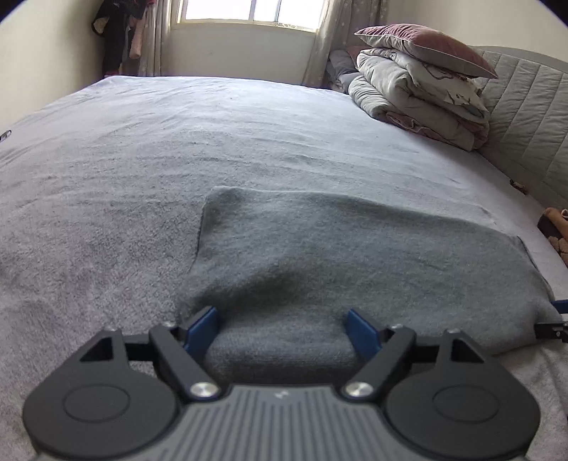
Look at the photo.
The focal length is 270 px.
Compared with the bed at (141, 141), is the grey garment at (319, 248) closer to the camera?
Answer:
yes
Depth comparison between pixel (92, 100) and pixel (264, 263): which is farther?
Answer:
Pixel (92, 100), it's more distant.
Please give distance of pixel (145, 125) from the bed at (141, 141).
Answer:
Straight line: 106 millimetres.
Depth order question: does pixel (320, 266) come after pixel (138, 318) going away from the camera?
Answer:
yes
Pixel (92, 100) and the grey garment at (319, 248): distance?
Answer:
Around 1038 millimetres, point to point.
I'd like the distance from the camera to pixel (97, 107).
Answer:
The camera is 580 millimetres from pixel (97, 107).
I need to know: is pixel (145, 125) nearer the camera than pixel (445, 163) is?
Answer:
yes
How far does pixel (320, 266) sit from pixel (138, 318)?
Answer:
Estimated: 126 millimetres.
